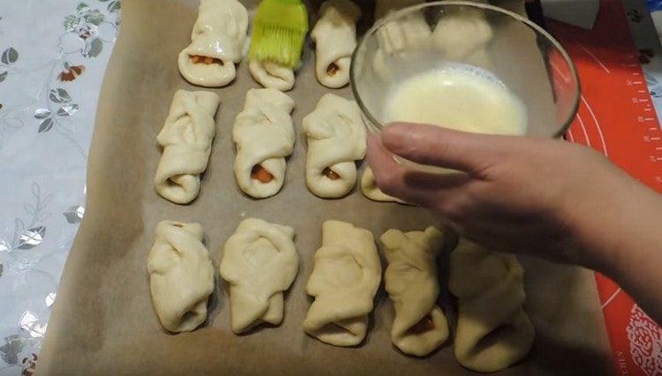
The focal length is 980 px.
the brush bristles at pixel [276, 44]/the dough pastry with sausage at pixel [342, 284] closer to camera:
the dough pastry with sausage
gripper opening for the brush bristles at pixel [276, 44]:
4.1 cm
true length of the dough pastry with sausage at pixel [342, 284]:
8.7 cm
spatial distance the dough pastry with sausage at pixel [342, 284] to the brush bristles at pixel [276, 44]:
22.3 cm
